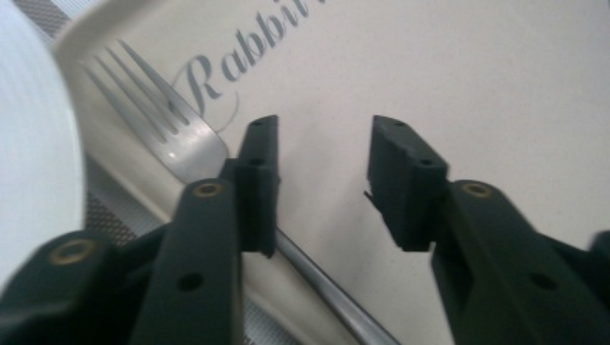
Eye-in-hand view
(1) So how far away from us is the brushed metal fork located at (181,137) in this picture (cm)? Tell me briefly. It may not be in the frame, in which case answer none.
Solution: Roughly 12.9 centimetres.
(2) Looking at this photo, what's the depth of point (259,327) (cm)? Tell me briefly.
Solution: That's 12.1 centimetres.
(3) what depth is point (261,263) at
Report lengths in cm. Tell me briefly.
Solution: It's roughly 12.1 centimetres from the lens.
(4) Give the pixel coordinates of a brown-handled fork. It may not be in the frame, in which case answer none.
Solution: none
